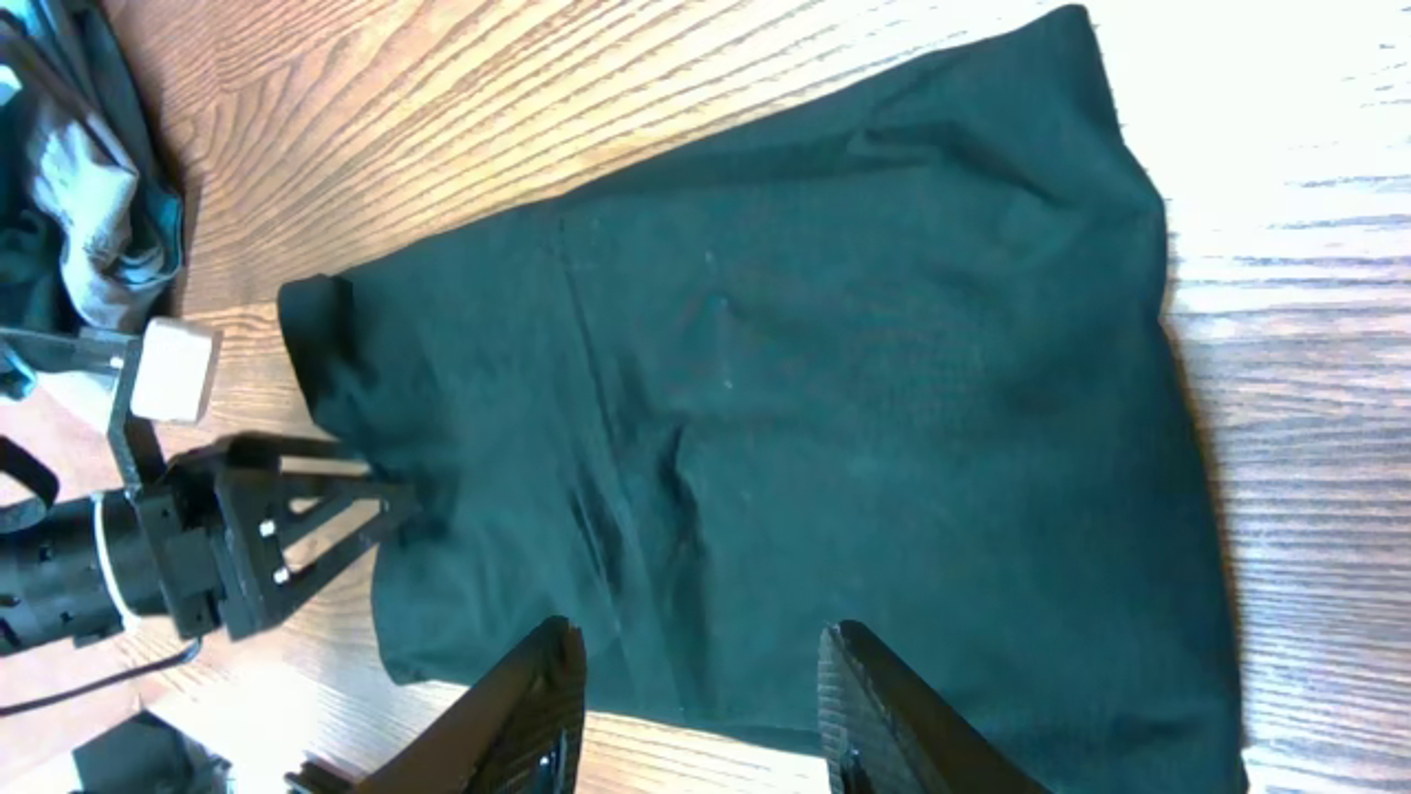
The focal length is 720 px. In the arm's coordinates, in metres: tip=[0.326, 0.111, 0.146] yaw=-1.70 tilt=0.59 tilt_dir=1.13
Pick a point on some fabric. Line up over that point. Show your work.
Fabric: at (761, 389)
Spot straight below the gripper: (965, 402)
Gap right in the picture ≈ -0.070 m
Gap up in the picture ≈ -0.006 m
Picture right, in the arm's axes = (cos(yaw), sin(yaw)) = (cos(-1.70), sin(-1.70)) = (-0.129, -0.992)
Picture up, in the arm's axes = (-sin(yaw), cos(yaw)) = (0.992, -0.129)
Move = gap right × picture right + gap up × picture up = -0.070 × (-0.129, -0.992) + (-0.006) × (0.992, -0.129) = (0.003, 0.070) m
Target = tip + move = (0.326, 0.111) + (0.003, 0.070) = (0.329, 0.181) m
Distance to move = √(0.003² + 0.070²) = 0.070 m
Lined up before the move (within 0.02 m)? 0.070 ≥ 0.02, so no
